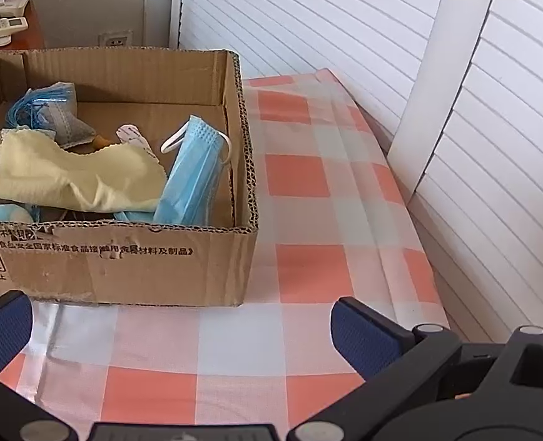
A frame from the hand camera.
> From the camera's point of view, is pixel x=15, y=248 more than 21 inches away?
no
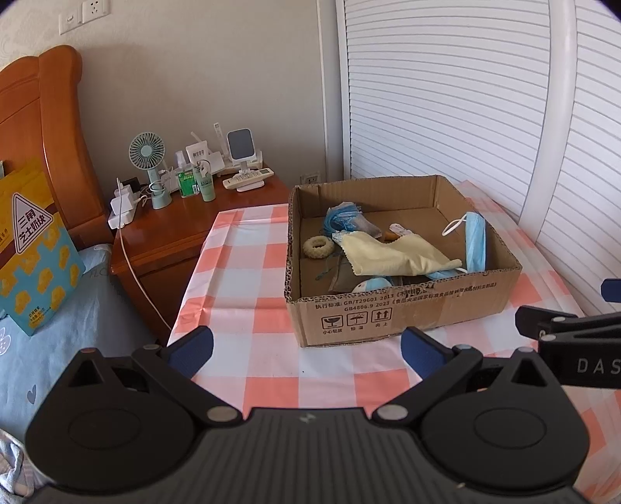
> From the camera's point of view, is pixel x=311, y=37 more than 10 inches away?
yes
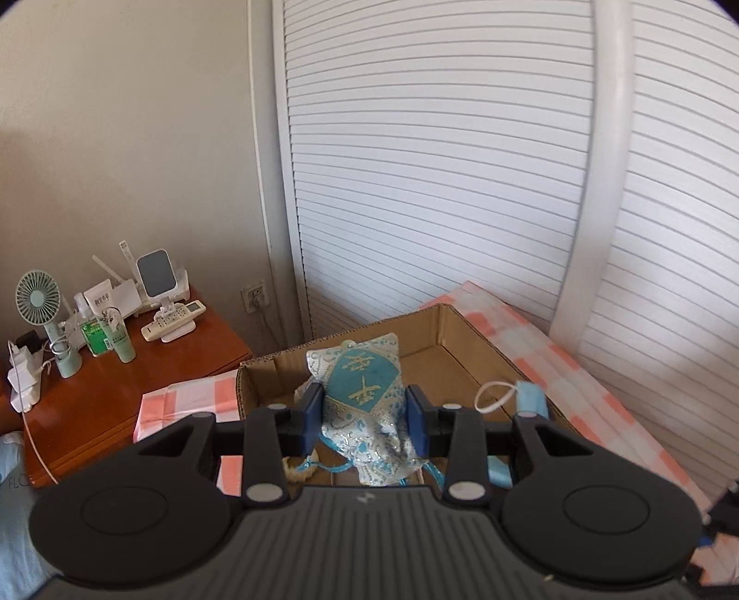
> From the camera's point of view, is pixel x=592, y=240 more than 6 inches away?
yes
